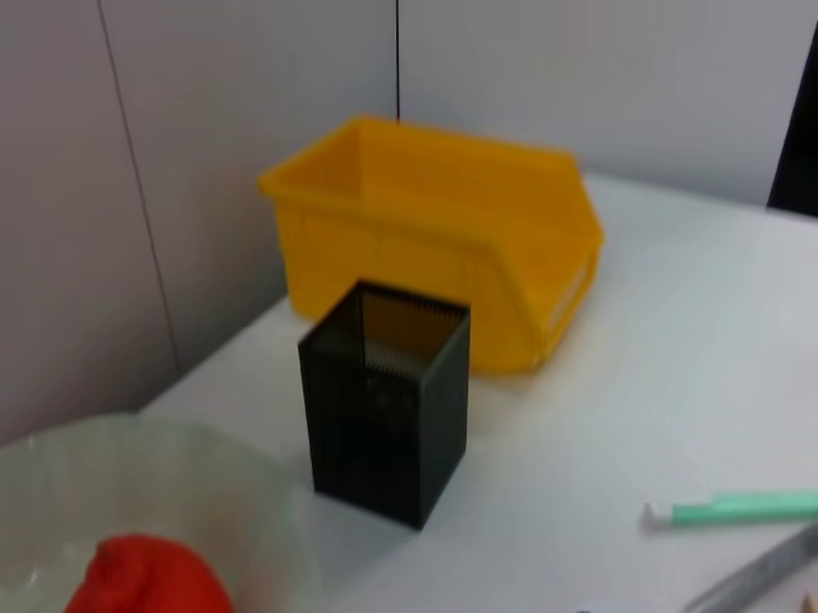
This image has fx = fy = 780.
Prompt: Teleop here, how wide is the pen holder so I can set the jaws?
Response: ~3.5 inches

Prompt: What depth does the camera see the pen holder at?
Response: ~15.0 inches

